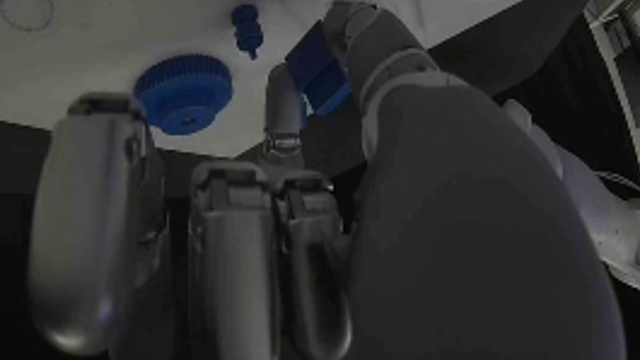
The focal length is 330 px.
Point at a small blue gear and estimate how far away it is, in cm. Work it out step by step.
Location: (184, 93)
Edges: (183, 56), (183, 134)
Span in the image = 134 − 56 = 78 px
Physical span ≈ 4.3 cm
Depth = focal length × physical span / span in the image = 330 × 4.3 / 78 = 18.2 cm
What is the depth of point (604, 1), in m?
1.25
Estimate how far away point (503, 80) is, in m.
0.54
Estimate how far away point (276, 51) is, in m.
0.20
